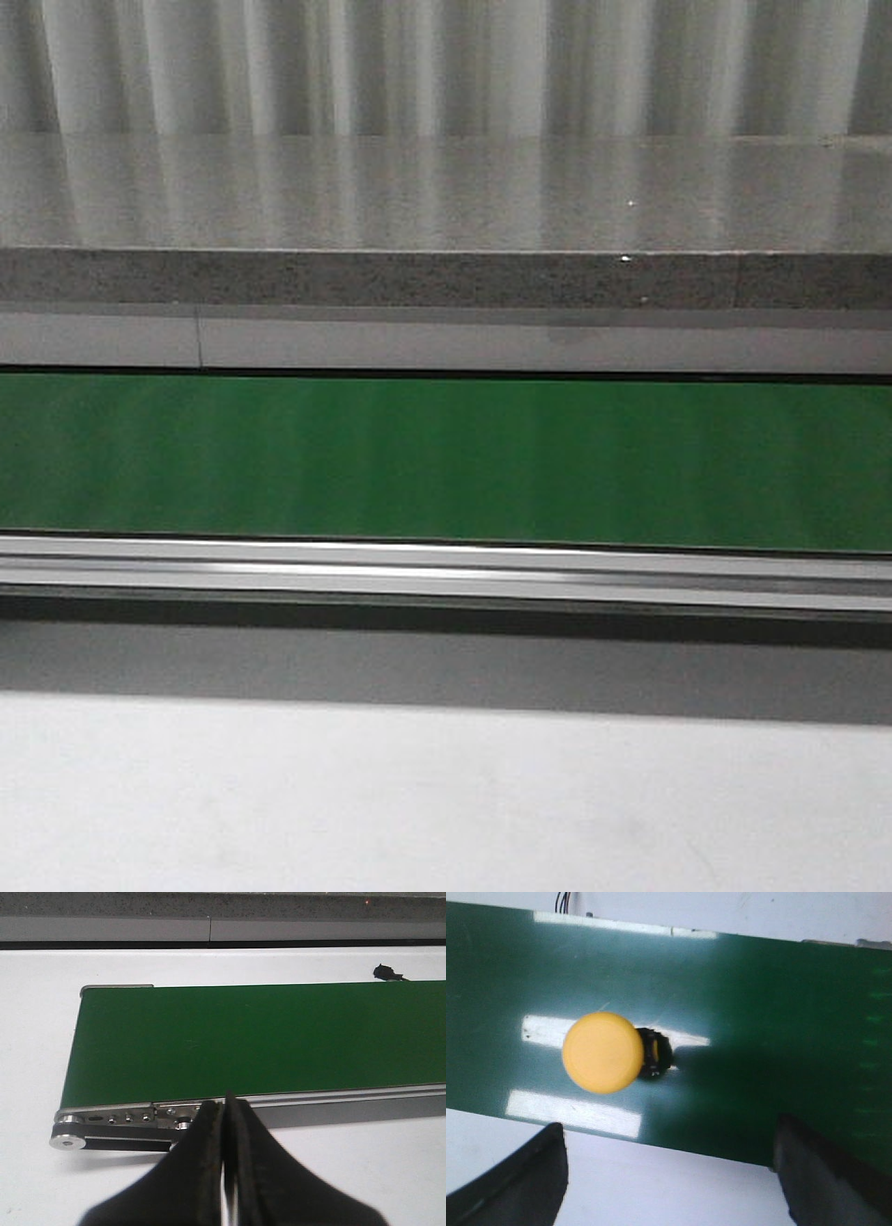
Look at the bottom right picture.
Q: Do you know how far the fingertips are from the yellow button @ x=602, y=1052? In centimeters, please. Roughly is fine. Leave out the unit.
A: 5
